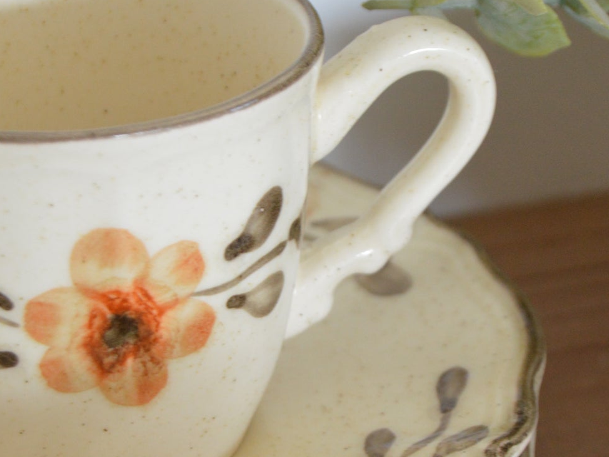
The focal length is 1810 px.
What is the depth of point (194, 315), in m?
0.32
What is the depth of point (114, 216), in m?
0.30
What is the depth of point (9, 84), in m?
0.37
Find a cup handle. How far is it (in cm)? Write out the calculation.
Position in the image: (414, 176)
Endpoints: (297, 334), (444, 21)
Size in the image = √((444 - 297)² + (334 - 21)²) = 346 px
Actual size ≈ 6.7 cm
Depth = focal length × actual size / size in the image = 1810 × 6.7 / 346 = 35.0 cm
